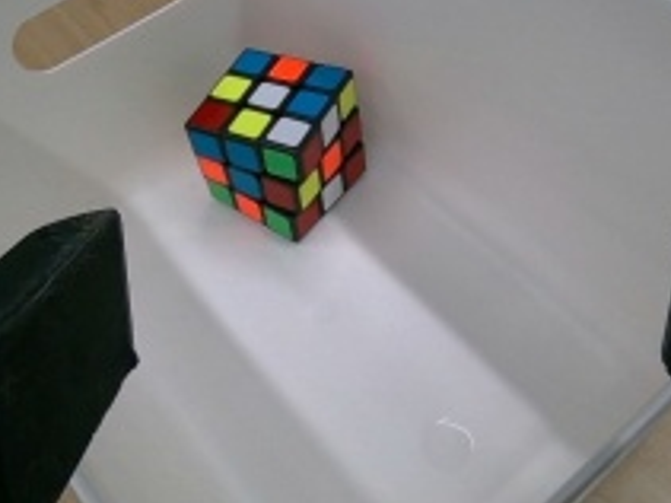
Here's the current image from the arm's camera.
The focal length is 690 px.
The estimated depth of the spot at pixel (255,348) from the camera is 299 millimetres.
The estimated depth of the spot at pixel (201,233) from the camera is 336 millimetres.
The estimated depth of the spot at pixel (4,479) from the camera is 67 millimetres.
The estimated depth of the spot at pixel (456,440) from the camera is 266 millimetres.
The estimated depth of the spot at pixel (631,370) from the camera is 272 millimetres.
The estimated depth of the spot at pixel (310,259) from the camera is 321 millimetres.
